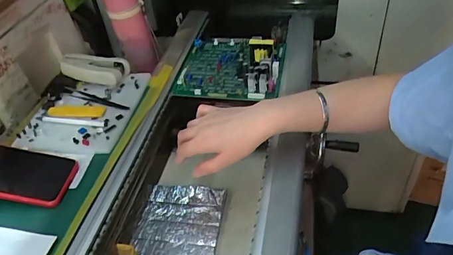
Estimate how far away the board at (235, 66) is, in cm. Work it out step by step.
Endpoints: (182, 66), (281, 73)
Real size: about 17.5 cm
Apparent size = sqrt((281 - 182)^2 + (73 - 66)^2) = 99 px
Focal length: about 380 px
Depth = focal length * real size / apparent size = 380 * 17.5 / 99 = 67.2 cm
